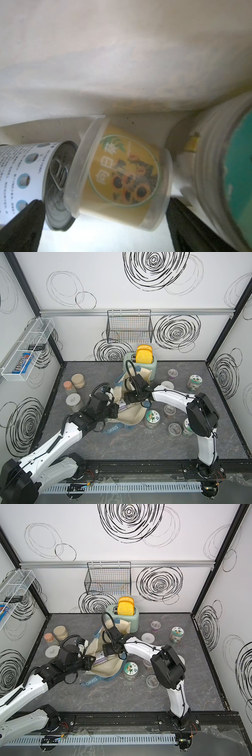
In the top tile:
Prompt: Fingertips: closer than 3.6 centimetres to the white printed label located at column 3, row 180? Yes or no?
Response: no

